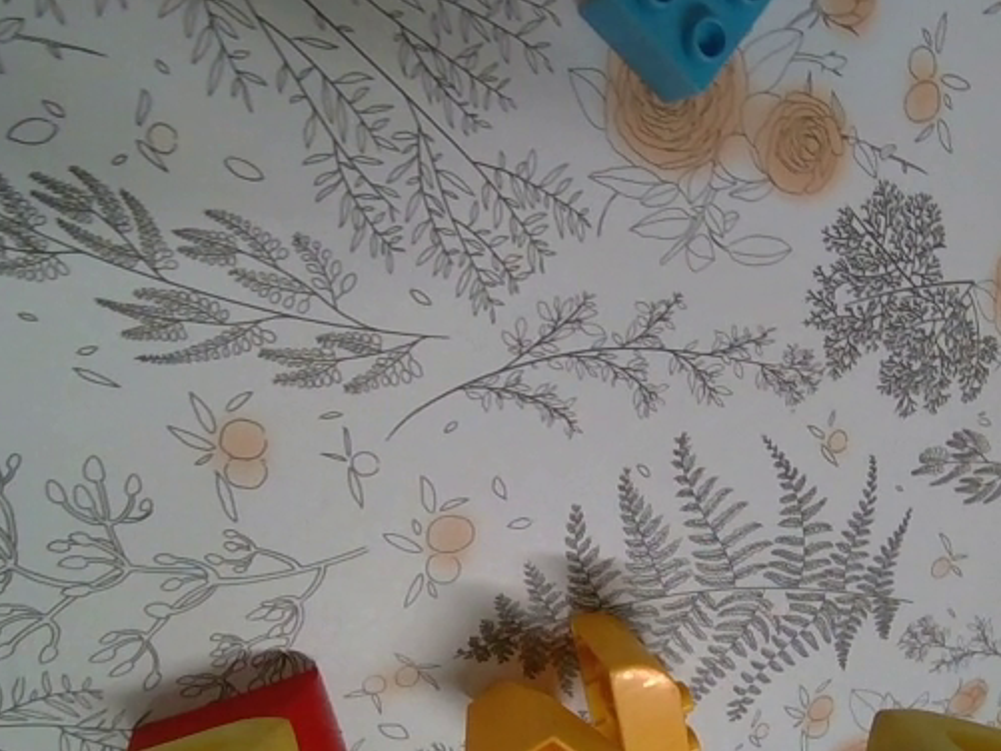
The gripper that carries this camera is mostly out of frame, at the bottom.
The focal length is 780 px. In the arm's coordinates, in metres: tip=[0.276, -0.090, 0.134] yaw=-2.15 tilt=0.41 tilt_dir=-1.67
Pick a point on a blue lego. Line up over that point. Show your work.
Blue lego: pixel (674, 32)
Where the gripper would land: (409, 485)
Error right in the image ≈ 0.063 m
Error up in the image ≈ 0.106 m
Image right, in the arm's axes = (cos(yaw), sin(yaw)) = (cos(-2.15), sin(-2.15)) = (-0.547, -0.837)
Image up, in the arm's axes = (-sin(yaw), cos(yaw)) = (0.837, -0.547)
Move = error right × image right + error up × image up = 0.063 × (-0.547, -0.837) + 0.106 × (0.837, -0.547) = (0.054, -0.111) m
New position = tip + move = (0.276, -0.090) + (0.054, -0.111) = (0.330, -0.201) m
Length of the move = √(0.054² + (-0.111)²) = 0.123 m
Lined up already (within 0.02 m)? 0.123 ≥ 0.02, so no
